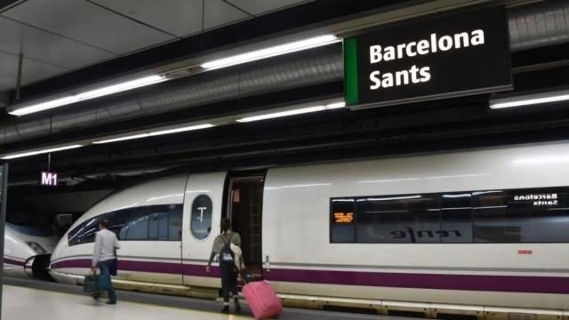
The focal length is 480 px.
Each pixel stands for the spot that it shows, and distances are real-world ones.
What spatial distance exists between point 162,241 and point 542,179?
6.42 metres

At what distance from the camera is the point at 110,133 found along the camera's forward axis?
8.75 meters

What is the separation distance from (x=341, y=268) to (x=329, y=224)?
0.67m

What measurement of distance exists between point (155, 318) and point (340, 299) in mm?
2703

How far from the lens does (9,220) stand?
14531 mm

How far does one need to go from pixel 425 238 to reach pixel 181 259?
4.39 meters

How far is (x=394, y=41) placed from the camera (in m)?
4.14

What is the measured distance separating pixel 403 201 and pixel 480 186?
3.45ft

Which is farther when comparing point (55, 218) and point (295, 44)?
point (55, 218)

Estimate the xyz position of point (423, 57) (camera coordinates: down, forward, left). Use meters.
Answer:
(-0.84, 3.97, -1.14)

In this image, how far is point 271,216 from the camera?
7902mm

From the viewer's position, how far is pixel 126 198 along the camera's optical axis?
1002 centimetres

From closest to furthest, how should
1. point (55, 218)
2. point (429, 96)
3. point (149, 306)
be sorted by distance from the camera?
point (429, 96) < point (149, 306) < point (55, 218)

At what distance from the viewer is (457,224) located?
642 centimetres

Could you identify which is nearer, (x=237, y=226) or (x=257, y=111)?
(x=257, y=111)

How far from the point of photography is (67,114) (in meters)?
9.90

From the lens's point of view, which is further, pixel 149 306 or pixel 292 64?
pixel 149 306

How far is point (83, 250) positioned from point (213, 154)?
3.97m

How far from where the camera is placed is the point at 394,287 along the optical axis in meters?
6.67

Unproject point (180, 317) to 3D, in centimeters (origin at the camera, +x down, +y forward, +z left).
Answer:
(228, 701, 150)

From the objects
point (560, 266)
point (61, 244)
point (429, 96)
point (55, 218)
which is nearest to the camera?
point (429, 96)

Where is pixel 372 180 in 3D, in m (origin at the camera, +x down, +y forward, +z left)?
(0.30, 7.16, -1.29)

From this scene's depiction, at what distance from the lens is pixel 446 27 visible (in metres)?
3.92
